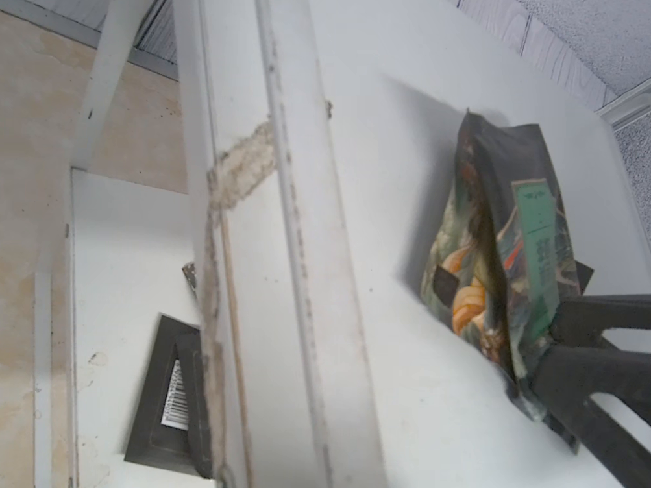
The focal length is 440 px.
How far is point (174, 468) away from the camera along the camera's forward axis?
0.699 ft

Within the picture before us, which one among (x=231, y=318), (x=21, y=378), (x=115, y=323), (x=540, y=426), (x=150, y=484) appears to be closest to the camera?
(x=231, y=318)

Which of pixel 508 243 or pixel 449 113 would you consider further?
pixel 449 113

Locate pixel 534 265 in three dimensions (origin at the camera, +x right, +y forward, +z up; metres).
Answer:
(0.065, 0.143, -0.008)

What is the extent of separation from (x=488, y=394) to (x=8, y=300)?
14.53 inches

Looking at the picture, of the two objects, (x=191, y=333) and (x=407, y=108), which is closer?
(x=407, y=108)

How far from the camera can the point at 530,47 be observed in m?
0.666

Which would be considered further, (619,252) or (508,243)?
(619,252)

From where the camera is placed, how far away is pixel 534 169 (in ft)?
0.527

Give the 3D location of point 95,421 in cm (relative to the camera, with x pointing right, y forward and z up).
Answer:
(-11.7, 20.2, -8.4)

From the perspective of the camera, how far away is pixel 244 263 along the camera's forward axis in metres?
0.087

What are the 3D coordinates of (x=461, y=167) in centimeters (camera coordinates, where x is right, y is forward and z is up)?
(4.1, 14.4, 2.0)

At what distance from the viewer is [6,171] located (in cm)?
37.1

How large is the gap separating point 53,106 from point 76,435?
0.340 meters

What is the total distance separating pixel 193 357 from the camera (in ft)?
0.784

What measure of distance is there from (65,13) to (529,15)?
1.762ft

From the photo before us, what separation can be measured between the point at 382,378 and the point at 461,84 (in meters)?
0.121

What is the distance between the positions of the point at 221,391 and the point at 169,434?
0.166 meters

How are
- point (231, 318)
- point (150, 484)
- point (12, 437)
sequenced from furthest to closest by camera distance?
point (12, 437), point (150, 484), point (231, 318)

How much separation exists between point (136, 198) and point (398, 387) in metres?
0.216

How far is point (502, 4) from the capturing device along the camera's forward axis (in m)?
0.598

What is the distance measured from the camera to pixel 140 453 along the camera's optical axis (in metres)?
0.206

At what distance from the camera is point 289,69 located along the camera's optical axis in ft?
0.265
